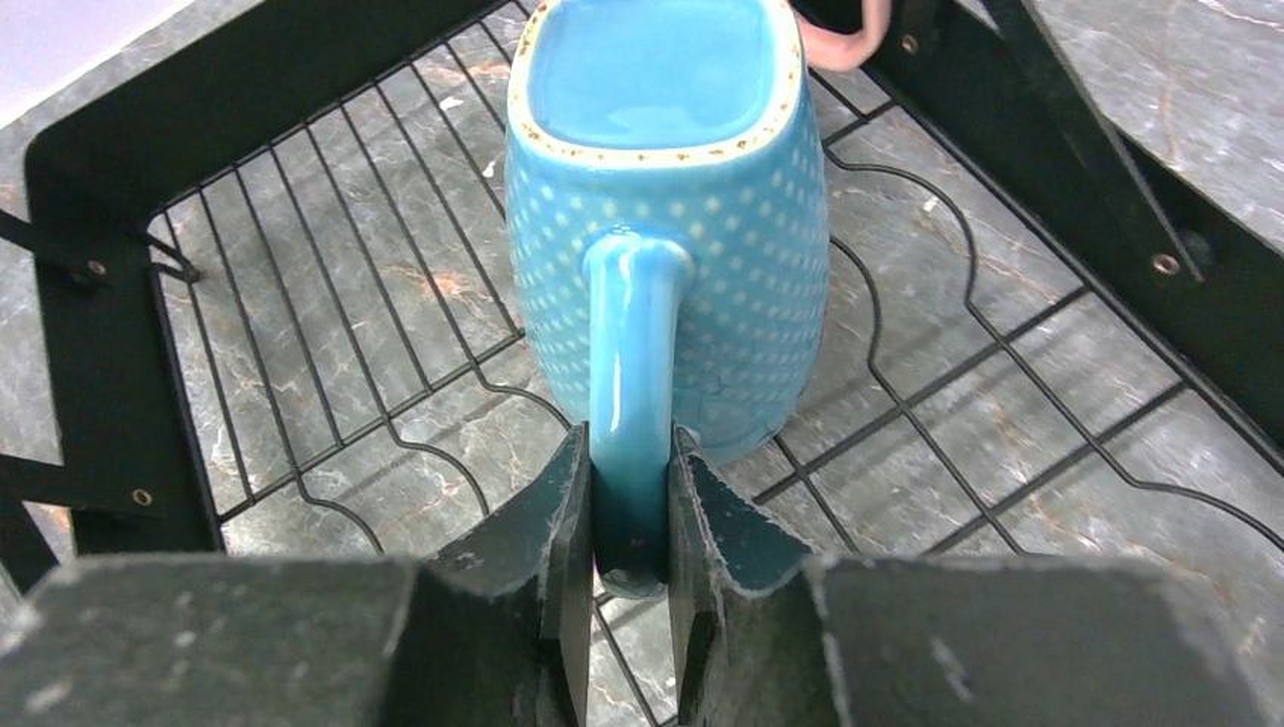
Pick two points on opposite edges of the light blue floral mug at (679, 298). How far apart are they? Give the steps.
True span ≈ 6.6 cm
Endpoints: (520, 298), (825, 298)
Span in the image = 825 - 520 = 305 px
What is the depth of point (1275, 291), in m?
0.148
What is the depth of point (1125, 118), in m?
0.234
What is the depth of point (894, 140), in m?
0.249
